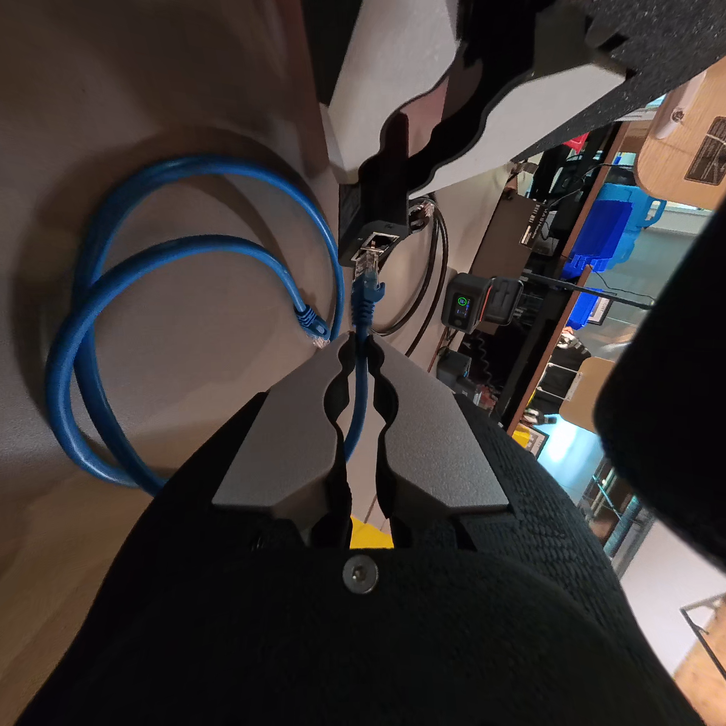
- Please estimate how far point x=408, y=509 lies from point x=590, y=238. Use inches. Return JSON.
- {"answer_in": 77.3}
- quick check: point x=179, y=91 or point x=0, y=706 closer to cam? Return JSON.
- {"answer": "point x=179, y=91"}
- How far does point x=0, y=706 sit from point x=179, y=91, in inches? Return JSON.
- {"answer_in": 10.5}
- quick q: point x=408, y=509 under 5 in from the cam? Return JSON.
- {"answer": true}
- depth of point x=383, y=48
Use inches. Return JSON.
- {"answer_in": 2.8}
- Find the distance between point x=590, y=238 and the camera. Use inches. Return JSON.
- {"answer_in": 60.4}
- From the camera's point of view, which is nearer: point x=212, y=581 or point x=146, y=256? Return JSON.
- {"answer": "point x=212, y=581"}
